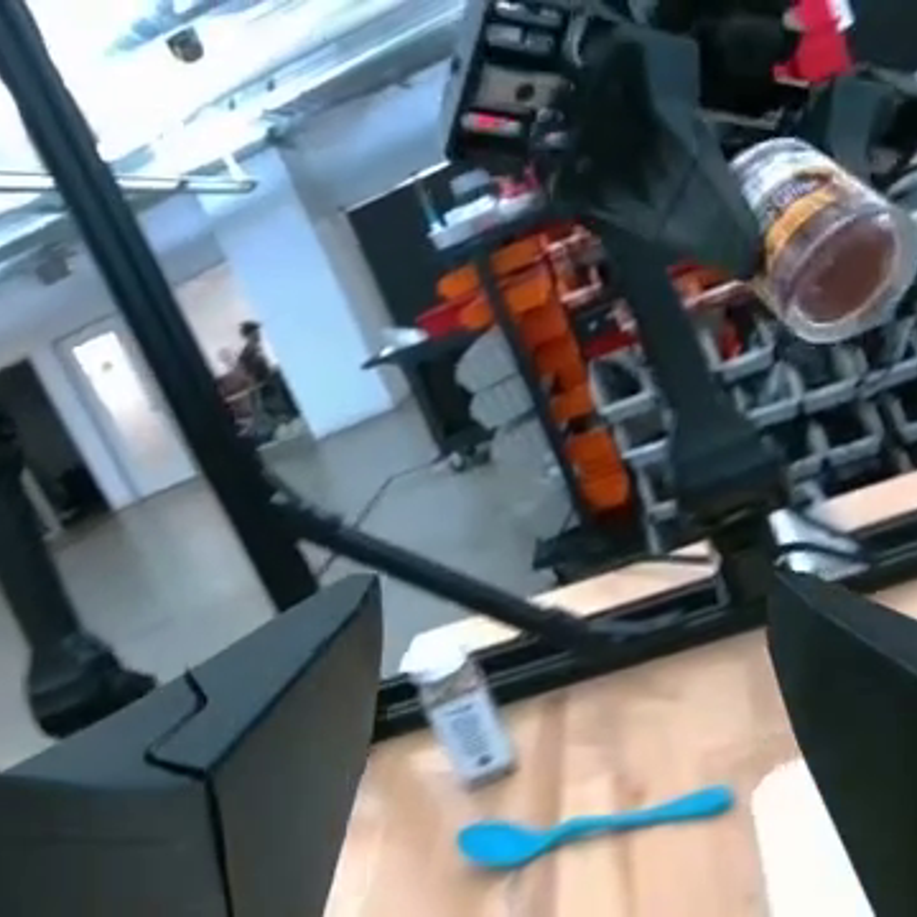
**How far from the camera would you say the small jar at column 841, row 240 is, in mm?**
around 211mm

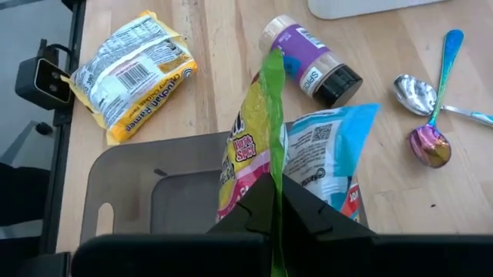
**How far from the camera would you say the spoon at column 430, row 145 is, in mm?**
around 217mm

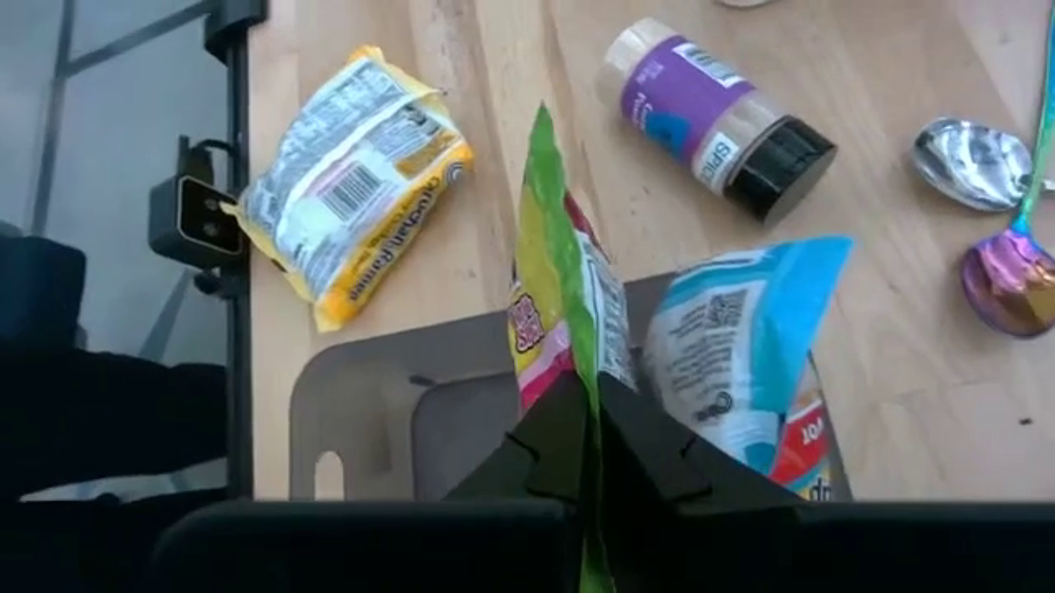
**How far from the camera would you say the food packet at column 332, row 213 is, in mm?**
around 288mm

